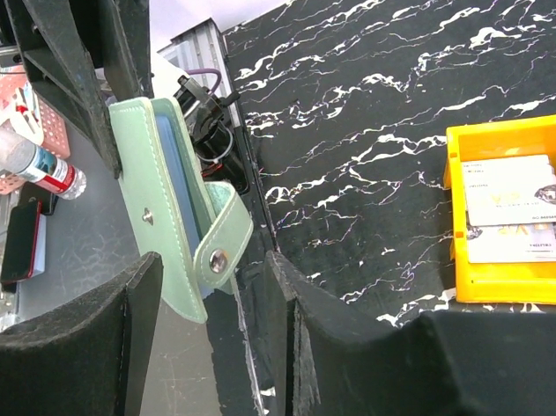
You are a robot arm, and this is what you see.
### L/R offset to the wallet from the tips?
Left: 0.4 inches

